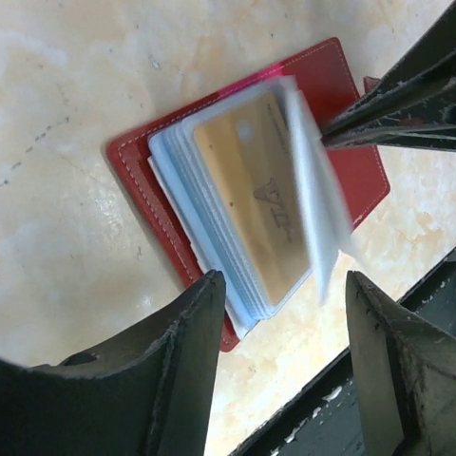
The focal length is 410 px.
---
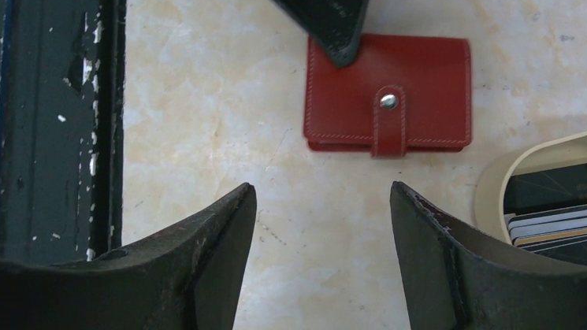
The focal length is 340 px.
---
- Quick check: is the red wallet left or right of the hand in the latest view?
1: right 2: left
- 1
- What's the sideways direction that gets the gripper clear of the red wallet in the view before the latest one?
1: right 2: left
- 2
